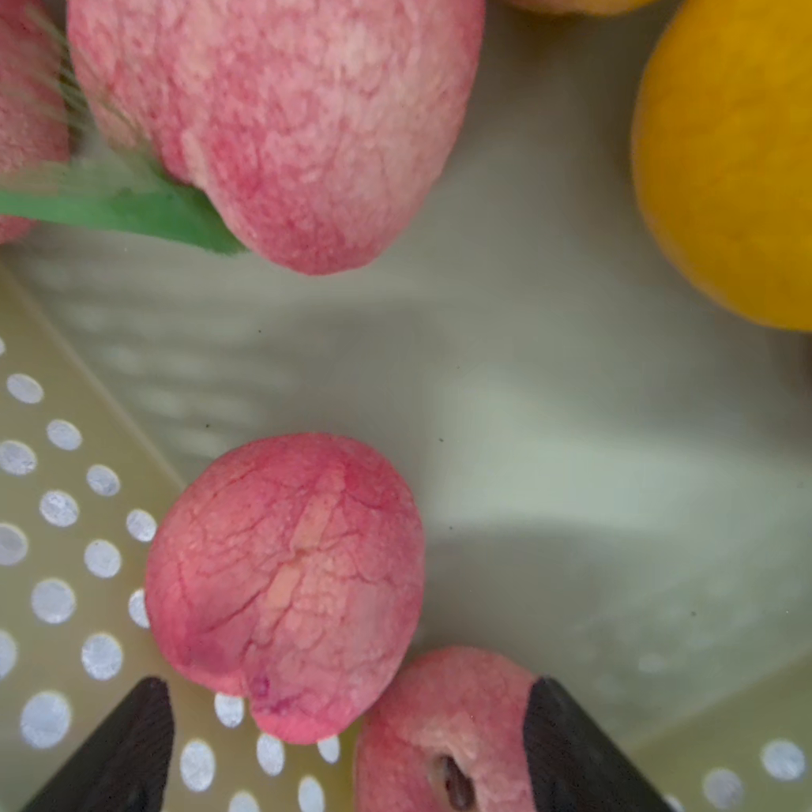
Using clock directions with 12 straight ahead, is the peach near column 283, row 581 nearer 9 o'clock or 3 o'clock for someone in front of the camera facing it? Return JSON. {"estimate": "3 o'clock"}
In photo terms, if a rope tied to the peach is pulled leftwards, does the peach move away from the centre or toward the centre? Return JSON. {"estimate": "away from the centre"}
